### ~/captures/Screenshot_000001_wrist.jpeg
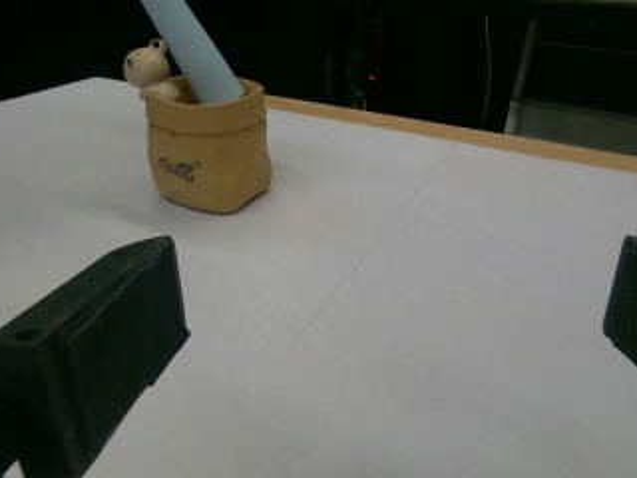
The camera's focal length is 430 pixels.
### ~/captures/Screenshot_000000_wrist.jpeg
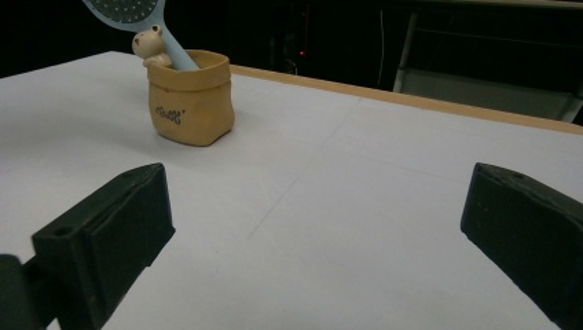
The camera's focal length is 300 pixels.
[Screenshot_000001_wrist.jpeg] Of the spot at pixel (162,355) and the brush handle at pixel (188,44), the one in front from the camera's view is the spot at pixel (162,355).
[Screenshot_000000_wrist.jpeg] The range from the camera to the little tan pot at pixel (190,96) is 10.5 in.
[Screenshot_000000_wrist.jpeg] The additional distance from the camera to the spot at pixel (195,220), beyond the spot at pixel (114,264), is 5.9 in.
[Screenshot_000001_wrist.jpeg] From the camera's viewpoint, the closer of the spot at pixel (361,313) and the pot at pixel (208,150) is the spot at pixel (361,313).
